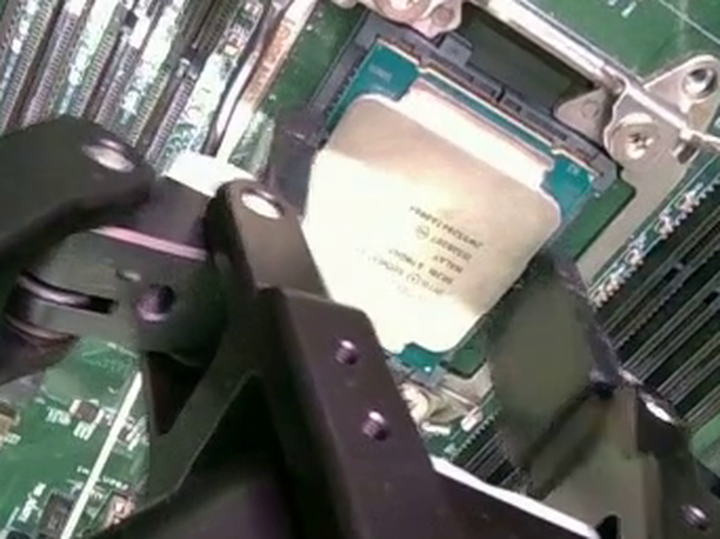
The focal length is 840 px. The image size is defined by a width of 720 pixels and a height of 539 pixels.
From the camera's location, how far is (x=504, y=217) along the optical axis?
0.15 m

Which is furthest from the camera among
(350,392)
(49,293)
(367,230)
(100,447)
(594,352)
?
(100,447)

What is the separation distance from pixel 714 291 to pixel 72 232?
0.401ft

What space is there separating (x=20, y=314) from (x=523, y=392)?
7.9 cm

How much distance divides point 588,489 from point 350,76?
0.07 m

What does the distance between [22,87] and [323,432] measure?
96 millimetres

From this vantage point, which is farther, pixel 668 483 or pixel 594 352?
pixel 594 352

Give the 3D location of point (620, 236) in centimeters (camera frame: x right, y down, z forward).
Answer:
(4.8, -0.6, 15.6)

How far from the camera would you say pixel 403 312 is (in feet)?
0.52

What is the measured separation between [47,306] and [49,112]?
0.05m

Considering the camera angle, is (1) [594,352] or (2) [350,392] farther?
(1) [594,352]

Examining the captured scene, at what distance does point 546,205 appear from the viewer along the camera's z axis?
0.15 meters

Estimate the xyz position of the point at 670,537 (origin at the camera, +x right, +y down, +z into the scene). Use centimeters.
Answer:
(3.3, 2.9, 8.8)

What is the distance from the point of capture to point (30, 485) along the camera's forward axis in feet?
0.65

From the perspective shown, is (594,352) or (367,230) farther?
(367,230)

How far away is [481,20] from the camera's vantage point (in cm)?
13.5

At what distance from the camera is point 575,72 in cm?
13.9

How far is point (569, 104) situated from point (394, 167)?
0.03 meters

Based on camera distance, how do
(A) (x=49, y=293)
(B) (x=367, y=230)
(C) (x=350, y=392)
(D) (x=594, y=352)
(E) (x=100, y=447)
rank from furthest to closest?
(E) (x=100, y=447) → (B) (x=367, y=230) → (D) (x=594, y=352) → (A) (x=49, y=293) → (C) (x=350, y=392)

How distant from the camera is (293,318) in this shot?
0.09m

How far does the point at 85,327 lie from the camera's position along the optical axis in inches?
4.09

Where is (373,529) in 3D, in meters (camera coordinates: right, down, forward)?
(0.001, 0.021, 0.067)

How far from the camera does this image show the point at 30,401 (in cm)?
18.3
